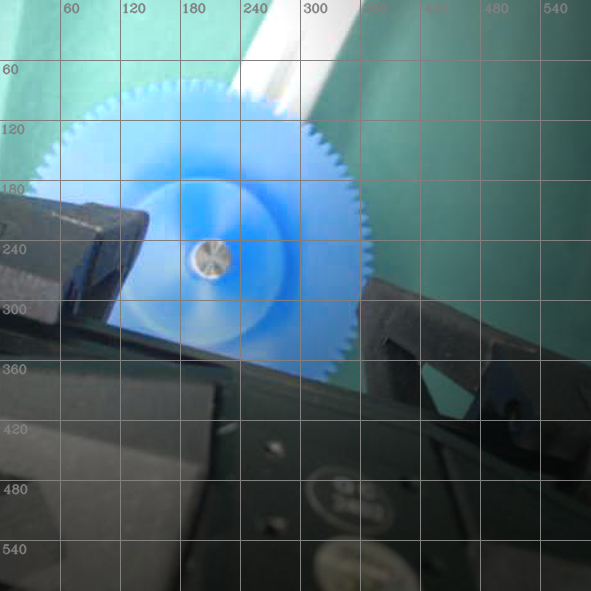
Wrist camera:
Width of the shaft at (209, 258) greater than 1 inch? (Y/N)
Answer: N.
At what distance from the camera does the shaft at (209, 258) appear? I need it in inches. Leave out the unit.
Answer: 10.1
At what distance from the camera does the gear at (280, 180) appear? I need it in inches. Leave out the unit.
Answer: 10.4
